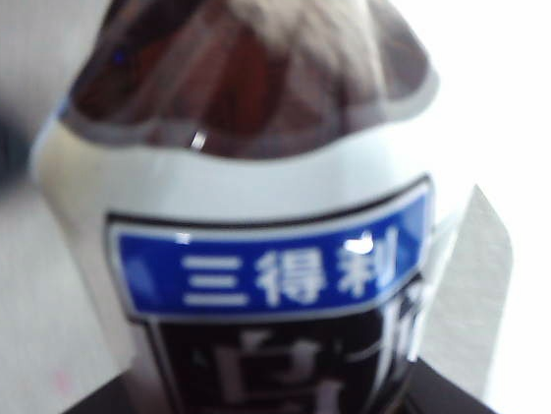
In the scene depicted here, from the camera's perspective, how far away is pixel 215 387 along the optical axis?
6.4 cm

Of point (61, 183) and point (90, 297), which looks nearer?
point (61, 183)

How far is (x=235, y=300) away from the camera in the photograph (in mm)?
185

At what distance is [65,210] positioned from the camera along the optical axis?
0.860 feet

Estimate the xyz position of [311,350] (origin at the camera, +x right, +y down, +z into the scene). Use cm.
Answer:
(0.5, 1.9, 5.8)

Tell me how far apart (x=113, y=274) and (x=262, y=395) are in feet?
0.591

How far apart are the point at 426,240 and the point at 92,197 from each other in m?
0.201

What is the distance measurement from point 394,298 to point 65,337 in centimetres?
20.4

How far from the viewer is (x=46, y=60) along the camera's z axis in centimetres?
32.0

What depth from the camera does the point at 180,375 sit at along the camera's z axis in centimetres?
9.8

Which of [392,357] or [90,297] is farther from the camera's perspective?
[90,297]

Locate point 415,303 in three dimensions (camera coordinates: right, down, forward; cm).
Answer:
(9.5, 6.5, 29.8)

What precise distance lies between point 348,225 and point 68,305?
0.611 ft

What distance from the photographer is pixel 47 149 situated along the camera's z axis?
0.271m

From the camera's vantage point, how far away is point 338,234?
0.906ft

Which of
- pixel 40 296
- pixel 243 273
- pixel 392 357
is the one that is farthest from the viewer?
pixel 40 296

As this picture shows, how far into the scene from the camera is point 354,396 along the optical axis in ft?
0.227

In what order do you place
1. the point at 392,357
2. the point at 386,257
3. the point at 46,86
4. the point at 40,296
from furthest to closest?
the point at 46,86, the point at 40,296, the point at 386,257, the point at 392,357

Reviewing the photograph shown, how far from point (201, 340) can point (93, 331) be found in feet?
0.705

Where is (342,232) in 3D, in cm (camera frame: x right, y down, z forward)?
(4.1, 1.6, 26.9)

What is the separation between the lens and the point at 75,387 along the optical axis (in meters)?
0.276

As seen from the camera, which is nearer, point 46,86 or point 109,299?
point 109,299

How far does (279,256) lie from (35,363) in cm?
16.6
